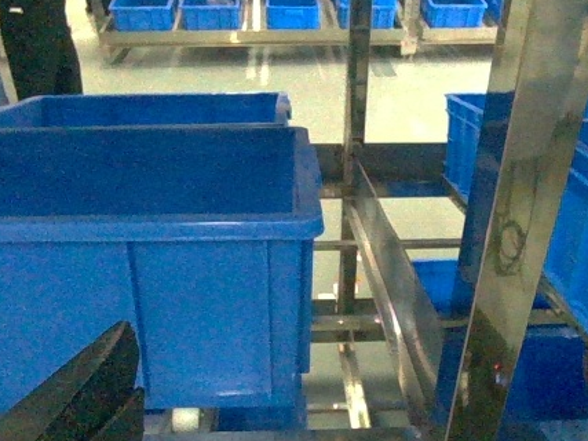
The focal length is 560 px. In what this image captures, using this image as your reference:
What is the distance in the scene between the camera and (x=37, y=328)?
444mm

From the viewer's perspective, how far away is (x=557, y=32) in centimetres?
24.9

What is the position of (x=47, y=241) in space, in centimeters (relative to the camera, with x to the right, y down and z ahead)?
(-17.4, 1.5, 40.5)

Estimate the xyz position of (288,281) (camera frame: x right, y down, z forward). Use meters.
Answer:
(-0.004, 0.046, 0.424)

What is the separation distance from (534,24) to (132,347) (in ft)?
0.762

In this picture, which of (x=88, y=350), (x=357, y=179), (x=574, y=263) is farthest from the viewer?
(x=357, y=179)

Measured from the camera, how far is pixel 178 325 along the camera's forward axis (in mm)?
439

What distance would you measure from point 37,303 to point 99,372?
0.387m

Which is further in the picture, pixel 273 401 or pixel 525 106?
pixel 273 401

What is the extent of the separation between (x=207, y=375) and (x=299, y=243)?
140mm

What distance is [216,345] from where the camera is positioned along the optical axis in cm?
44.6

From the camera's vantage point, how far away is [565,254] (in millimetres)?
583

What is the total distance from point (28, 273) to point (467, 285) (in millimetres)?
313

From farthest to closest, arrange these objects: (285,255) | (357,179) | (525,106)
1. (357,179)
2. (285,255)
3. (525,106)

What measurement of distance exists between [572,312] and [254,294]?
0.349 meters

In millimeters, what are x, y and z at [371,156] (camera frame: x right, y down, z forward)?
(156, -129, 1117)

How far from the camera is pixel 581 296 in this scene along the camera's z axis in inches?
21.54

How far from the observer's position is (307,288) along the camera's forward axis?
17.28 inches

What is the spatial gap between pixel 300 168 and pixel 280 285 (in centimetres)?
14.3

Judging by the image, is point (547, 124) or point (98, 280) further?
point (98, 280)

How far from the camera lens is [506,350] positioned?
0.352 metres

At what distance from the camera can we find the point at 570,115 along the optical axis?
268 mm

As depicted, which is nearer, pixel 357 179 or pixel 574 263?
pixel 574 263
